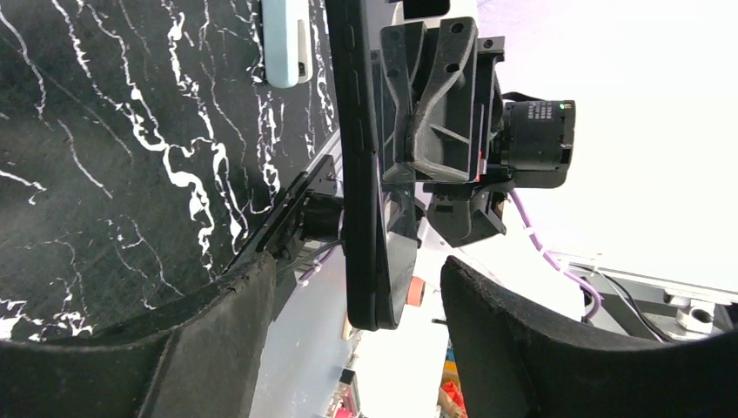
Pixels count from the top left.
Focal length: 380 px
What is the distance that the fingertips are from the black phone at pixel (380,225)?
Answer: 0.017 m
